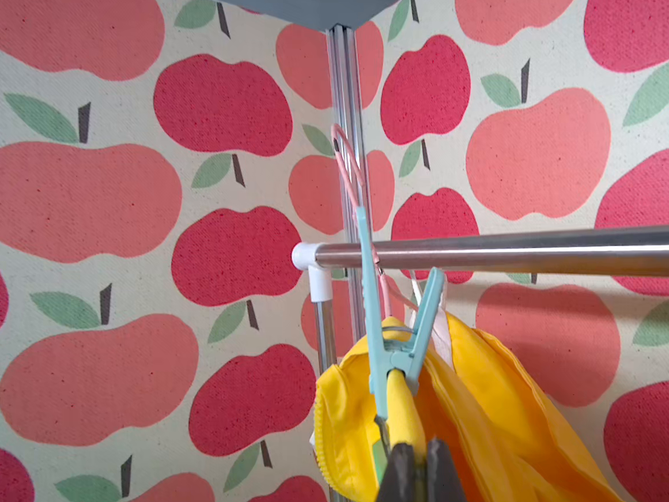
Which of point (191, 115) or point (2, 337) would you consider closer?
point (2, 337)

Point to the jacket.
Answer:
(505,449)

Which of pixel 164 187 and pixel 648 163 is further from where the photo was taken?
pixel 164 187

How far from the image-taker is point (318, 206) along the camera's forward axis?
0.653 meters

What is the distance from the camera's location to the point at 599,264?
16.3 cm

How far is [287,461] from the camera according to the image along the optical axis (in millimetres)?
627

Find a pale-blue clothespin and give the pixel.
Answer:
[397, 348]

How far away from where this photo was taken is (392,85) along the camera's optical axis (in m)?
0.604

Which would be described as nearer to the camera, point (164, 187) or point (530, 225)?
point (530, 225)

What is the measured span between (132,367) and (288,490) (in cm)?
28.8

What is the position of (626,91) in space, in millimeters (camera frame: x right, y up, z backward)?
(285, 146, -326)

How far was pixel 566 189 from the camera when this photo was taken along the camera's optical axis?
15.16 inches

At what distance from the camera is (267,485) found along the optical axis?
0.613 m

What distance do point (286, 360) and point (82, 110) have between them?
0.392m

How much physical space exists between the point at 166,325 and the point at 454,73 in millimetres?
490

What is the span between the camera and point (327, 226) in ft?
2.168

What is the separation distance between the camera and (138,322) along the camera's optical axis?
53.9cm

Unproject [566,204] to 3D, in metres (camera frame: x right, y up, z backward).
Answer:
(0.257, 0.049, -0.386)

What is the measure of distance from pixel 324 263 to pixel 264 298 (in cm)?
25.5
